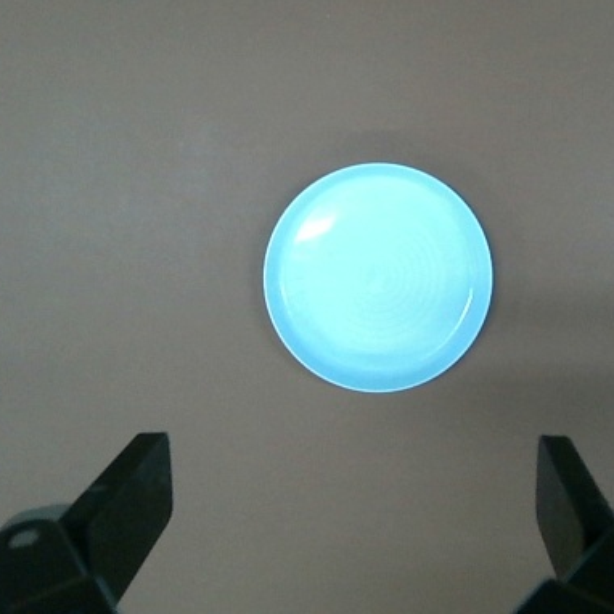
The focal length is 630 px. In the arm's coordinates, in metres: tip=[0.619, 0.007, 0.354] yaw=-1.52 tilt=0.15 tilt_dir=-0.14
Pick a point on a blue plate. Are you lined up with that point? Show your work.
Blue plate: pixel (378, 256)
Spot straight below the gripper: (370, 336)
Offset right in the image ≈ 0.008 m
Offset up in the image ≈ 0.067 m
Image right, in the arm's axes = (cos(yaw), sin(yaw)) = (cos(-1.52), sin(-1.52)) = (0.051, -0.999)
Image up, in the arm's axes = (-sin(yaw), cos(yaw)) = (0.999, 0.051)
Move = offset right * image right + offset up * image up = 0.008 * (0.051, -0.999) + 0.067 * (0.999, 0.051) = (0.067, -0.005) m
Goal = tip + move = (0.619, 0.007) + (0.067, -0.005) = (0.686, 0.002) m
Distance to move = sqrt(0.067^2 + (-0.005)^2) = 0.067 m
Lined up (within 0.02 m)? 0.067 >= 0.02, so no
